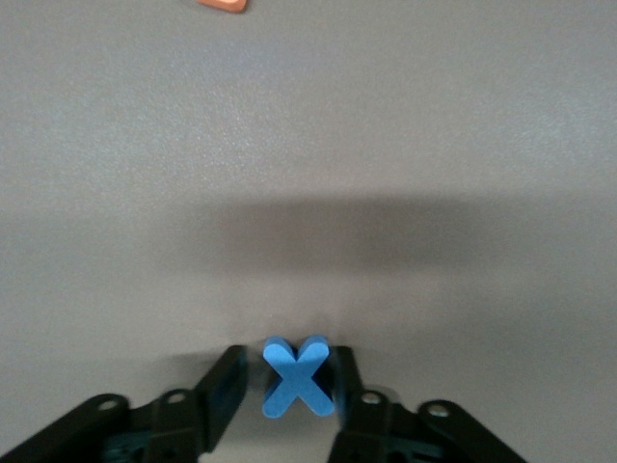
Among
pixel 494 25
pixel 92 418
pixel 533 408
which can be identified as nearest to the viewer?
pixel 92 418

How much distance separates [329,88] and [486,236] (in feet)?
0.277

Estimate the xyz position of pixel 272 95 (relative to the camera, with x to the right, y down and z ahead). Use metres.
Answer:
(-0.015, -0.053, 0.140)

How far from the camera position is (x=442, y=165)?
144 millimetres

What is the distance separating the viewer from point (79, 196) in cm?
14.4

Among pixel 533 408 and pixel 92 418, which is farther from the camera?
pixel 533 408

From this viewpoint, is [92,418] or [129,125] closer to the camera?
[92,418]

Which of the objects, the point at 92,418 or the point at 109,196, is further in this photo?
the point at 109,196

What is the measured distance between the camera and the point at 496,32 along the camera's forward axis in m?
0.138

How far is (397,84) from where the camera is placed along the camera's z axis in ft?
0.458

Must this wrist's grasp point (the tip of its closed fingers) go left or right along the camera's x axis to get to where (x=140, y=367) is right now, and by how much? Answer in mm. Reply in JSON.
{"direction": "left", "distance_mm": 60}

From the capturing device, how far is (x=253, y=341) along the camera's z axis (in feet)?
0.501

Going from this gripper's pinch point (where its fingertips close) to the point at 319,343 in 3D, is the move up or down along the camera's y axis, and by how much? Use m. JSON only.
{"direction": "up", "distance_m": 0.020}

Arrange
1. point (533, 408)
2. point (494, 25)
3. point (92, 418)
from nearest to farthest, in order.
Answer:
point (92, 418) → point (494, 25) → point (533, 408)

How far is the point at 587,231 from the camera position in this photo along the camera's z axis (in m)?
0.148

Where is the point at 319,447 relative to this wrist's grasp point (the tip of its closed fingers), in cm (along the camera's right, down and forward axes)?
(1.4, 2.9, -0.5)

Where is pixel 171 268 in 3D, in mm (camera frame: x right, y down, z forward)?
(-56, 13, 148)

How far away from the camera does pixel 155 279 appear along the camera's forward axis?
148 millimetres

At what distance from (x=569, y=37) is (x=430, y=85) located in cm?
5.4

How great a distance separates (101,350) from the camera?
15.2cm

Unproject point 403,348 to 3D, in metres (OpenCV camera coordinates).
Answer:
(0.038, 0.047, 0.154)

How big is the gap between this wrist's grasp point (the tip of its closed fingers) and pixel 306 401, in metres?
0.017

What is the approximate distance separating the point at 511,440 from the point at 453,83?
0.496 ft

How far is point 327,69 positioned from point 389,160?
41 millimetres

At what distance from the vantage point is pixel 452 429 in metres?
0.102

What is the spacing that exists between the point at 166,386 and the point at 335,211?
10.1 centimetres

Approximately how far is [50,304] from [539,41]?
8.48 inches
